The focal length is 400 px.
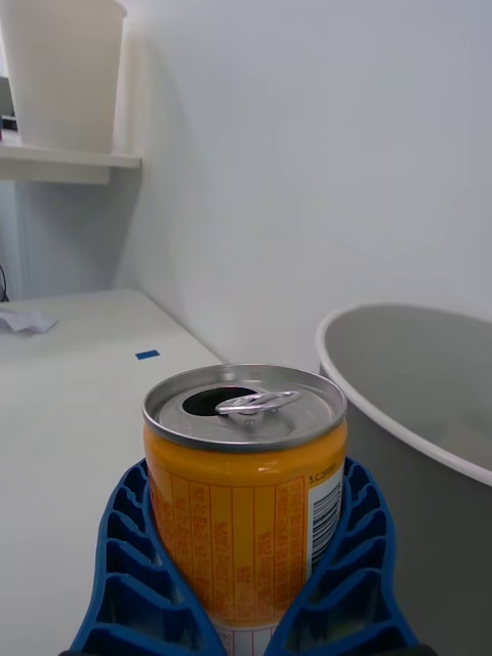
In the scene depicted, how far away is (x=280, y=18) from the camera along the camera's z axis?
1.499 feet

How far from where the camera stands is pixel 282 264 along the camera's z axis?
0.514 meters

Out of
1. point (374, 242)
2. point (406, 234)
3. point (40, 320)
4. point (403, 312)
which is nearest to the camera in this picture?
point (403, 312)

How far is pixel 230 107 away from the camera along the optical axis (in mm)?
551

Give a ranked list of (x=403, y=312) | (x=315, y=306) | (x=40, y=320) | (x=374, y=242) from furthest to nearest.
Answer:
1. (x=40, y=320)
2. (x=315, y=306)
3. (x=374, y=242)
4. (x=403, y=312)

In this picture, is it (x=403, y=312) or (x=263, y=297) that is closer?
(x=403, y=312)

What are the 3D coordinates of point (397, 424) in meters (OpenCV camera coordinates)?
(0.070, 0.044, 0.183)

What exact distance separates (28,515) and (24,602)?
8.2 cm

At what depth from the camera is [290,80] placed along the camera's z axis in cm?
45.7

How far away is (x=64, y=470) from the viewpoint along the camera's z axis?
1.381 ft

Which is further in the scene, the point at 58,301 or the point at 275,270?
the point at 58,301

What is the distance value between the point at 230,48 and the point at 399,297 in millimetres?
412

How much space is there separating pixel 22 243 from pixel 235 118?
5.474ft

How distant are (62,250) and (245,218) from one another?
99.8 centimetres

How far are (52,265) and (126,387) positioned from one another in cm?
109.7

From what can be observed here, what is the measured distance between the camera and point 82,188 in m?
1.092

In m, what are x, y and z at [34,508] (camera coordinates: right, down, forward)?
(-0.198, 0.170, 0.376)

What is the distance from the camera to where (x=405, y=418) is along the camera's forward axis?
0.344m

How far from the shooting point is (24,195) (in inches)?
66.10

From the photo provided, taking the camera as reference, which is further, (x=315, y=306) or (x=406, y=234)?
(x=315, y=306)

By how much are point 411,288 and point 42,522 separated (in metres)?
0.402

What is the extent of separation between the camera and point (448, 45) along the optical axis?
1.059ft

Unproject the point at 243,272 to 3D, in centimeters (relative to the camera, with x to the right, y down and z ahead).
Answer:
(-0.2, -8.2, 58.0)
